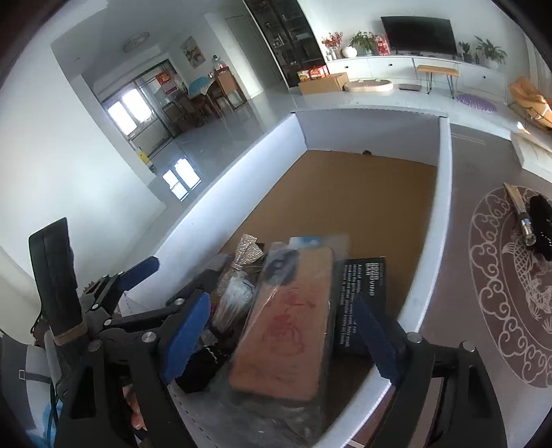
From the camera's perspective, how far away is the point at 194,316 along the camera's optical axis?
0.290 ft

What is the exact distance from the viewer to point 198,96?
3.243 meters

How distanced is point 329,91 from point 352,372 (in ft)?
9.434

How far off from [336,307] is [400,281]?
9.0 cm

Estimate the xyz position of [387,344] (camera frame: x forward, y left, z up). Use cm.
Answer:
(6.7, -4.2, -4.2)

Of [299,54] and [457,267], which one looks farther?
[299,54]

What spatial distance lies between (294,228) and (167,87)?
5.151 m

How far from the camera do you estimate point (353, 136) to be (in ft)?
1.156

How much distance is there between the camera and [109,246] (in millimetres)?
1529

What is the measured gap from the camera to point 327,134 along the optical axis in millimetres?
385

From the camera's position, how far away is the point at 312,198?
1.167ft

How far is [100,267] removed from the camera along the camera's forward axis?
1.503 meters

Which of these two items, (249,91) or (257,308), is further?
(249,91)

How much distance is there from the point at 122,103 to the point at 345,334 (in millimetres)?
5221

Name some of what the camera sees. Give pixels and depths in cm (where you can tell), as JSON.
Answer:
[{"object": "small flashlight", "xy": [526, 224]}, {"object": "white-walled cardboard box", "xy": [443, 220], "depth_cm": 13.0}, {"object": "bench", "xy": [438, 70]}]

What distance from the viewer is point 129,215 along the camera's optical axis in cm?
161.0

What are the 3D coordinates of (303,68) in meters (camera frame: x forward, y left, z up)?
(2.383, -0.361, 2.451)

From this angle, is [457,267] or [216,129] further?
[216,129]
